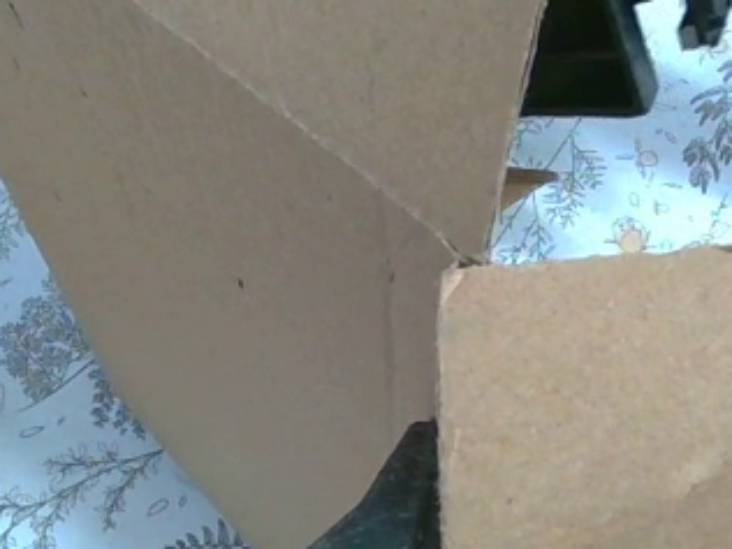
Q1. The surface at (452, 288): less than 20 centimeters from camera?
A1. yep

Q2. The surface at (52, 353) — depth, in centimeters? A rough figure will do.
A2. That's 42 centimeters.

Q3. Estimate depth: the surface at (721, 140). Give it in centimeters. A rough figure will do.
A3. Depth: 48 centimeters.

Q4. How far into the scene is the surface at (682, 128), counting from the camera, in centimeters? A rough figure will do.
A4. It's about 48 centimeters away.

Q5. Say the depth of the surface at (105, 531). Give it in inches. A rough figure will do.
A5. The camera is 15 inches from the surface at (105, 531).

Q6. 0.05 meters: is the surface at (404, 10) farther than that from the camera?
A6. yep

